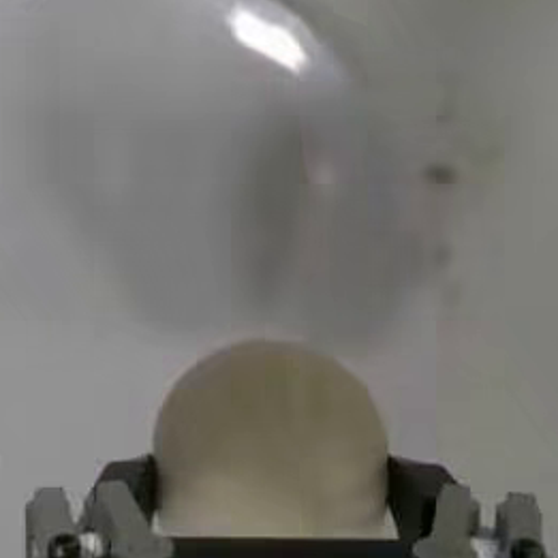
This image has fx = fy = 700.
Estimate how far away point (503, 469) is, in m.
0.338
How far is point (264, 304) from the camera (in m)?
0.315
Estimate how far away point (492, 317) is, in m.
0.334
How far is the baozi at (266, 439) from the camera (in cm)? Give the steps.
Physical size ≈ 7.3 cm
Edges: (152, 439), (388, 439)
Apparent size = 388 − 152 = 236 px
Depth = focal length × physical size / apparent size = 700 × 7.3 / 236 = 21.7 cm
